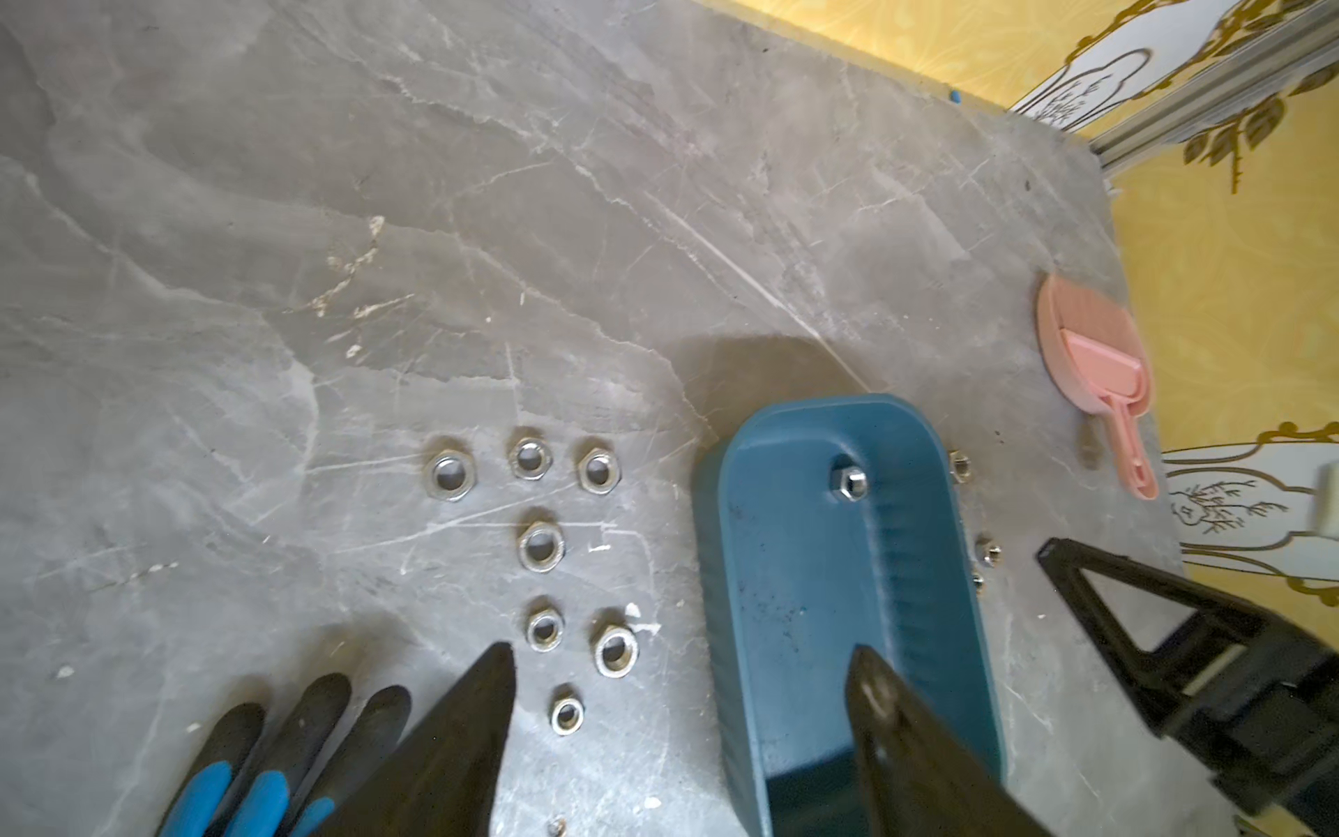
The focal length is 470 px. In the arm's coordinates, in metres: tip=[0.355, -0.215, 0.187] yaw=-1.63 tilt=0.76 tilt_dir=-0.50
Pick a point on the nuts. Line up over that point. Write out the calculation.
Nuts: pixel (538, 545)
Going straight down, the gripper lands at: (553, 572)
Error right in the picture ≈ -0.007 m
Error up in the picture ≈ 0.014 m
Picture right, in the arm's axes = (cos(yaw), sin(yaw)) = (cos(-1.63), sin(-1.63)) = (-0.059, -0.998)
Picture up, in the arm's axes = (-sin(yaw), cos(yaw)) = (0.998, -0.059)
Move = error right · picture right + error up · picture up = -0.007 · (-0.059, -0.998) + 0.014 · (0.998, -0.059) = (0.014, 0.006) m
New position = tip + move = (0.355, -0.215) + (0.014, 0.006) = (0.369, -0.209) m
Distance to move = √(0.014² + 0.006²) = 0.015 m
Lined up to begin with (within 0.02 m)? 0.015 < 0.02, so yes
